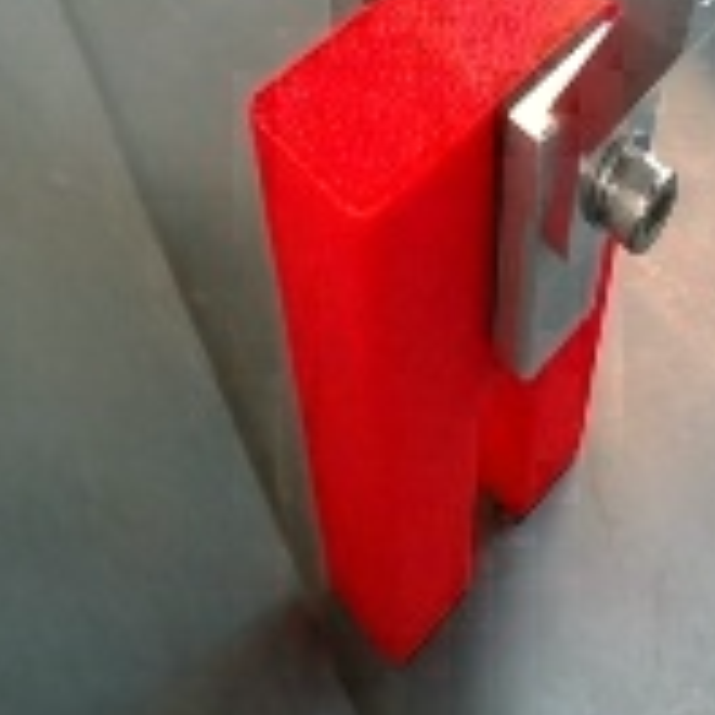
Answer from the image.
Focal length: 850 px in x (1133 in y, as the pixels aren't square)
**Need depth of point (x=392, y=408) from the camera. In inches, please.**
5.4in

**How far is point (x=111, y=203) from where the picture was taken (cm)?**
22.5cm

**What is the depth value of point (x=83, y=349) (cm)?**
18.4cm

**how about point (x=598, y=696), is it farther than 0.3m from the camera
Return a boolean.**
false

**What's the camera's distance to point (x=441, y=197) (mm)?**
117mm

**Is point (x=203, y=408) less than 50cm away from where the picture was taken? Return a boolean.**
true

